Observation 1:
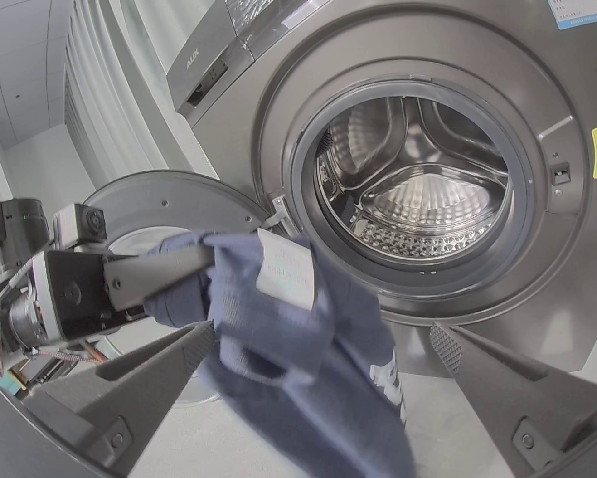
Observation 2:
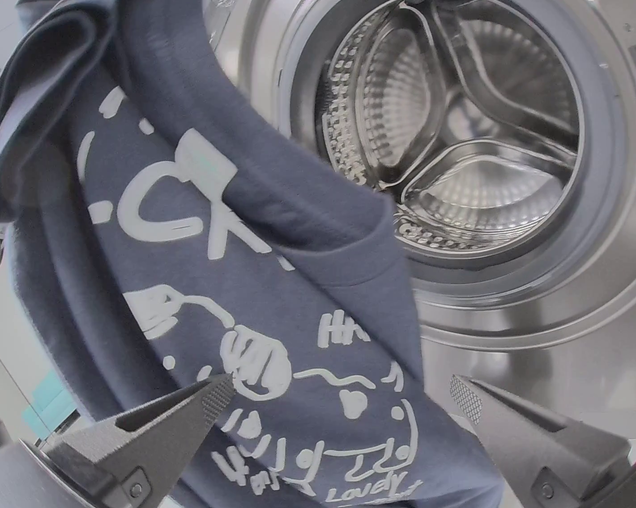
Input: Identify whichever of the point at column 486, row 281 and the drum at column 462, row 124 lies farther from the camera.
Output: drum at column 462, row 124
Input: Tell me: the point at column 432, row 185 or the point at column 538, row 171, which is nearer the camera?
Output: point at column 538, row 171
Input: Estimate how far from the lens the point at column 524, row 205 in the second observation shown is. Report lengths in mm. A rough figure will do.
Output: 328
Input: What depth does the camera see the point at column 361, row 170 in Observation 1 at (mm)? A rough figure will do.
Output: 595
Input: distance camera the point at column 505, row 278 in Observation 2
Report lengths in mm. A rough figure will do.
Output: 169
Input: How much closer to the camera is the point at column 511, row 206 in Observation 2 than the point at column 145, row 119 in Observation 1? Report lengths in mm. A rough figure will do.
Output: 737
